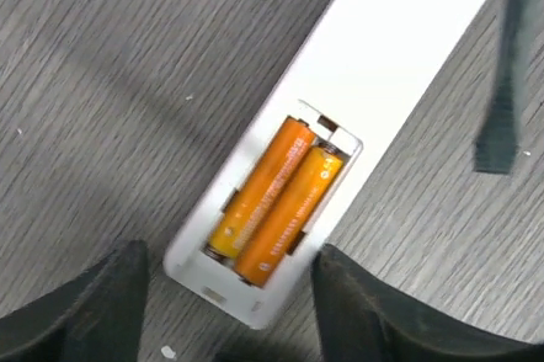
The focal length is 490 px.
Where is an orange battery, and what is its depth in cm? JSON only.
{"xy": [293, 139], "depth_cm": 13.3}
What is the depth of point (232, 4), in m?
0.149
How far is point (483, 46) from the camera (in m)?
0.154
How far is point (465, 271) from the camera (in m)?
0.160
